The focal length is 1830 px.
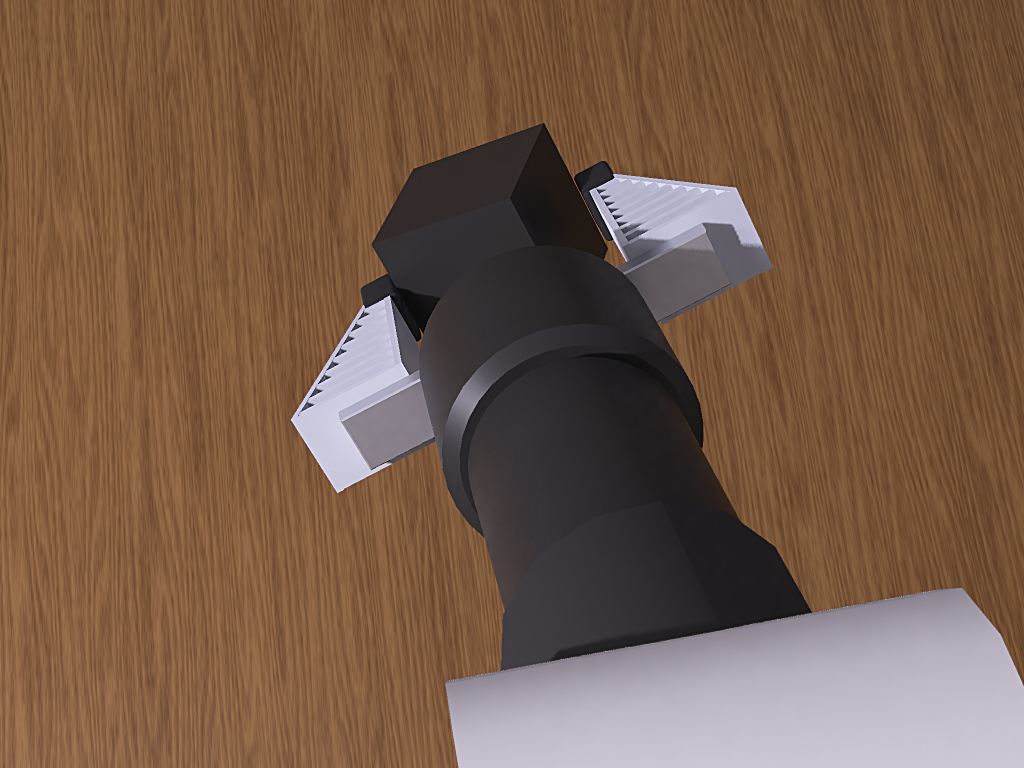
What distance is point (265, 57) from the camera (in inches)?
68.76

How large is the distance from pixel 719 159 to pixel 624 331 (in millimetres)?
1303

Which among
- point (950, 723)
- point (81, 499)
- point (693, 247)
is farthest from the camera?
point (81, 499)

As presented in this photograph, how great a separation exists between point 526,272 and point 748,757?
0.204 m

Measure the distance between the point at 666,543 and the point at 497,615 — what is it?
1.228 m

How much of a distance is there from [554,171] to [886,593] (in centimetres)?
107.4

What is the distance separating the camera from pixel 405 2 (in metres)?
1.766

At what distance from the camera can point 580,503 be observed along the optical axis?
0.361 m

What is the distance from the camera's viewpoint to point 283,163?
1706 millimetres

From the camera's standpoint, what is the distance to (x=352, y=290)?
1.659 m

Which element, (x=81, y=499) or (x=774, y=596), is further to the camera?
(x=81, y=499)

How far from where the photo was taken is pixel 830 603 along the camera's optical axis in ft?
5.088

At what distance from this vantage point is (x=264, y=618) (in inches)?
61.13

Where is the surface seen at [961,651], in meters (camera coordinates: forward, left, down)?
(0.278, -0.068, 0.041)

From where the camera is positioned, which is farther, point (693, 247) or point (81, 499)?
point (81, 499)

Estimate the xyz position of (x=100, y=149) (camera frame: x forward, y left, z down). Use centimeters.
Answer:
(171.4, 38.4, -21.9)

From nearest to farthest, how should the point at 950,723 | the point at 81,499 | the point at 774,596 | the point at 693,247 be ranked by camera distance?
the point at 950,723 < the point at 774,596 < the point at 693,247 < the point at 81,499

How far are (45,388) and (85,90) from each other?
30.2 cm

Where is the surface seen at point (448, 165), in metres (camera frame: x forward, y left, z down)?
(0.561, 0.019, -0.067)

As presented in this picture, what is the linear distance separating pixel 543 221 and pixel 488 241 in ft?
0.061

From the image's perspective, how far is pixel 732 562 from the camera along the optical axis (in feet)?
1.089

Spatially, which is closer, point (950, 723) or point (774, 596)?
point (950, 723)

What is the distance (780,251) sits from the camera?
1.667 metres
